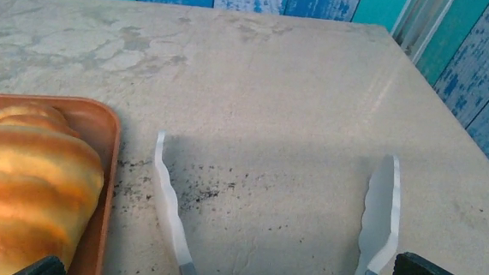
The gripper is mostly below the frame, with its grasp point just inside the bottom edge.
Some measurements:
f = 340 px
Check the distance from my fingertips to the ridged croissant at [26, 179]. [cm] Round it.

11 cm

